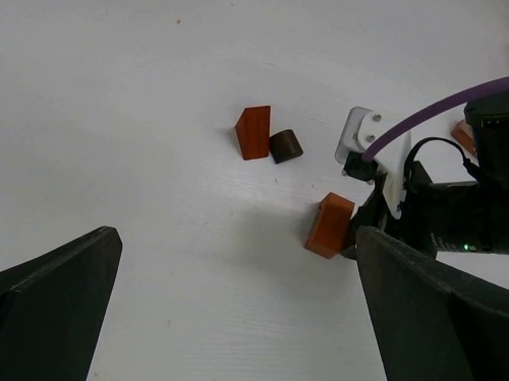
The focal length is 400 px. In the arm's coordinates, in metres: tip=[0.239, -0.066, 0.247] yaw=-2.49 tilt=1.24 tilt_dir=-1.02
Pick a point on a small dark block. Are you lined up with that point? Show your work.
Small dark block: pixel (285, 145)
Spot straight below the gripper: (177, 291)
Gap right in the image ~ 0.105 m
Gap up in the image ~ 0.153 m
Image right, in the arm's axes = (cos(yaw), sin(yaw)) = (cos(-2.49), sin(-2.49)) = (-0.795, -0.606)
Image up, in the arm's axes = (-sin(yaw), cos(yaw)) = (0.606, -0.795)
Move = gap right * image right + gap up * image up = 0.105 * (-0.795, -0.606) + 0.153 * (0.606, -0.795) = (0.009, -0.185) m
Target = tip + move = (0.239, -0.066) + (0.009, -0.185) = (0.248, -0.251) m
Length of the move = sqrt(0.009**2 + (-0.185)**2) = 0.185 m
Lined up (within 0.02 m)? 0.185 >= 0.02, so no
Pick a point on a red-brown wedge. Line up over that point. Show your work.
Red-brown wedge: pixel (252, 132)
Spot straight below the gripper: (177, 291)
Gap right in the image ~ 0.067 m
Gap up in the image ~ 0.159 m
Image right, in the arm's axes = (cos(yaw), sin(yaw)) = (cos(-2.49), sin(-2.49)) = (-0.795, -0.606)
Image up, in the arm's axes = (-sin(yaw), cos(yaw)) = (0.606, -0.795)
Move = gap right * image right + gap up * image up = 0.067 * (-0.795, -0.606) + 0.159 * (0.606, -0.795) = (0.043, -0.167) m
Target = tip + move = (0.239, -0.066) + (0.043, -0.167) = (0.282, -0.233) m
Length of the move = sqrt(0.043**2 + (-0.167)**2) = 0.172 m
Lined up before moving (within 0.02 m)? 0.172 >= 0.02, so no
